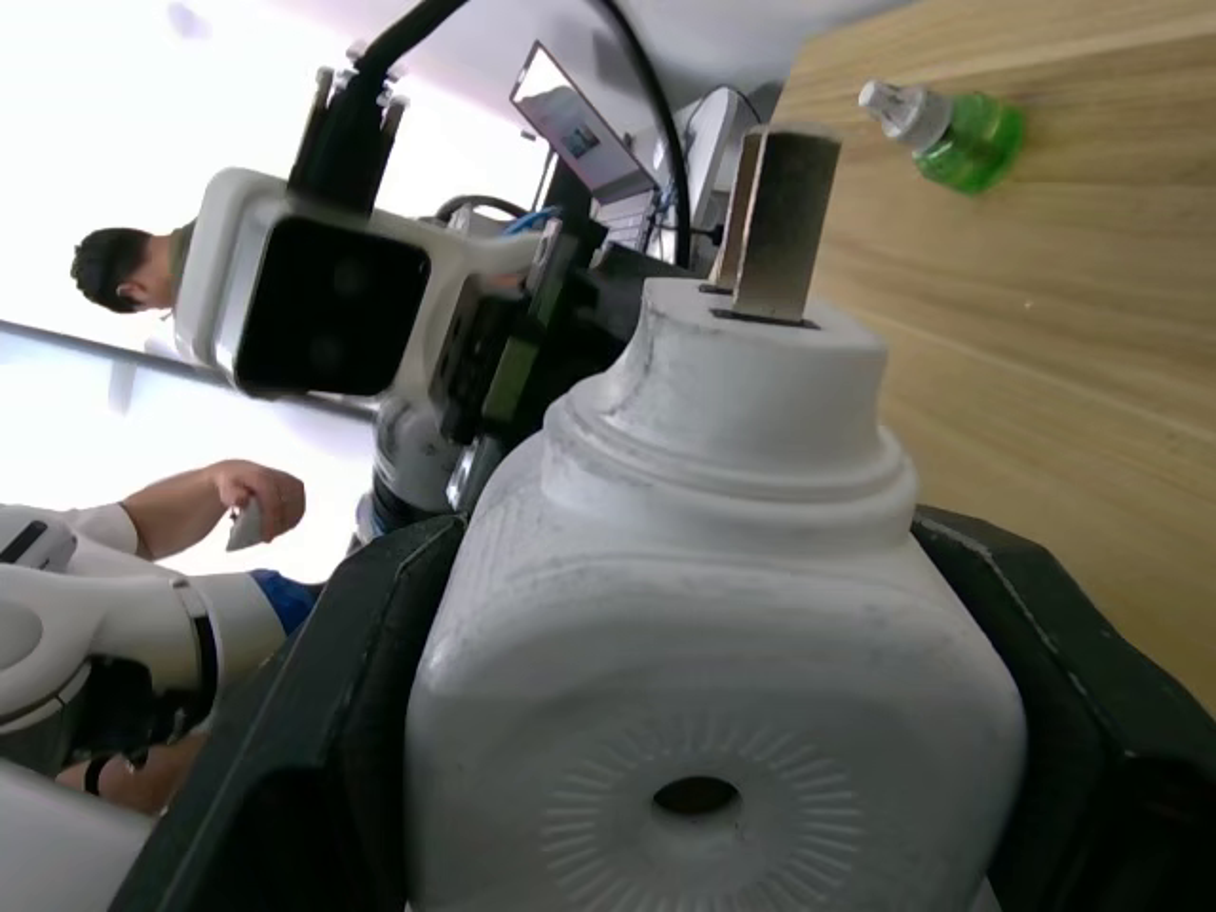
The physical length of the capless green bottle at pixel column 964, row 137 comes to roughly 79 millimeters.
